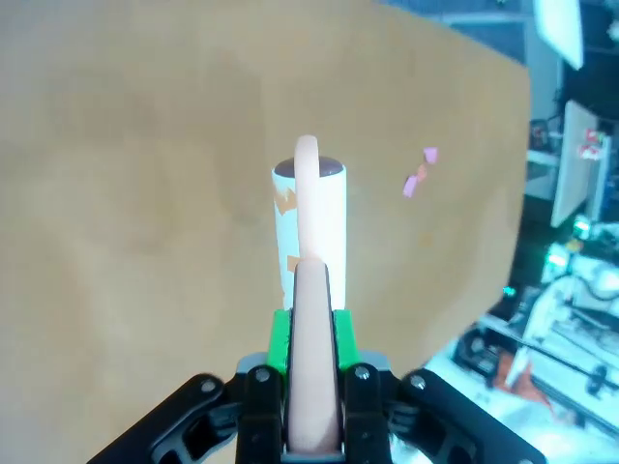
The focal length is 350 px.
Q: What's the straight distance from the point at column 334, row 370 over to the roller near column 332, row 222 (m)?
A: about 0.092 m
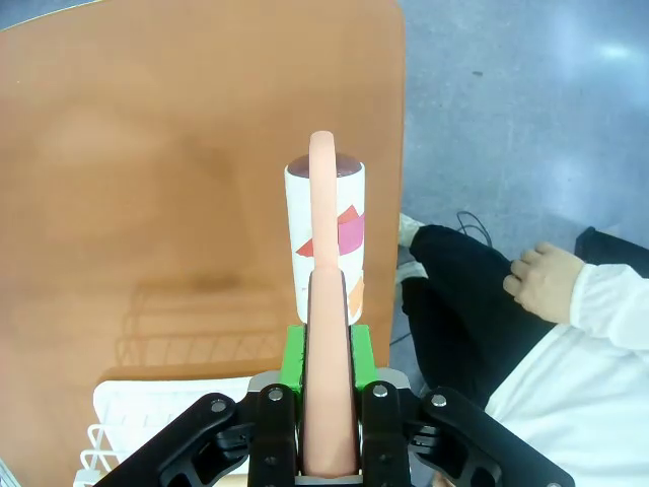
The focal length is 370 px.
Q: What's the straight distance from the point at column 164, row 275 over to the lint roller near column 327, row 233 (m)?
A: about 0.223 m
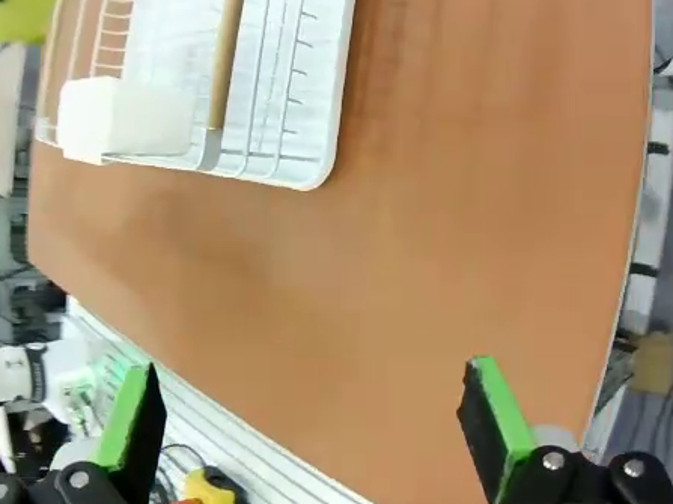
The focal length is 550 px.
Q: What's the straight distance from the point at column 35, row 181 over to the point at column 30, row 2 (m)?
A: about 1.793 m
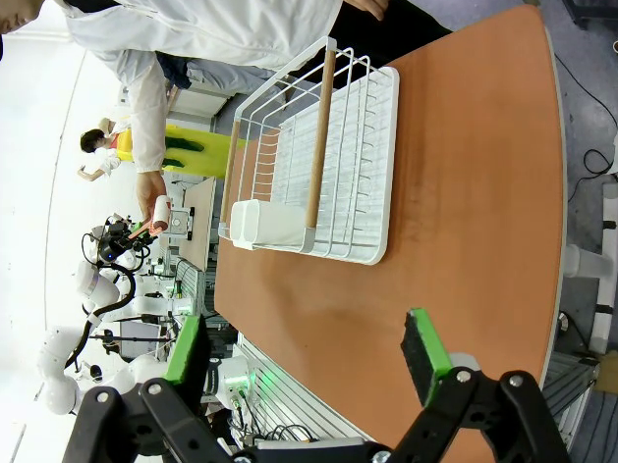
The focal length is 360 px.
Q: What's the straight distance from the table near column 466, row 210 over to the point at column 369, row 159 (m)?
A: about 0.209 m
